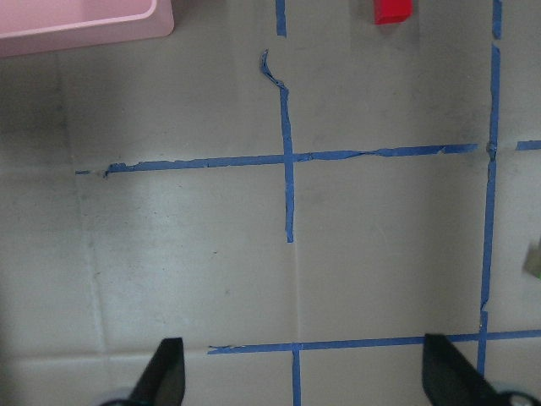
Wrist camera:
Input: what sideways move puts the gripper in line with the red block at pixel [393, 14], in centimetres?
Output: 11.1 centimetres right.
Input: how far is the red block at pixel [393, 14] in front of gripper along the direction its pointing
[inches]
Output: ~10.5 inches.
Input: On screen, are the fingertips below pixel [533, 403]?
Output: No.
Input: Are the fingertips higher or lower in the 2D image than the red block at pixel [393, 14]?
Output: Lower.
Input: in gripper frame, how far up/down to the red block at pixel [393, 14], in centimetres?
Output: 22.2 centimetres up.
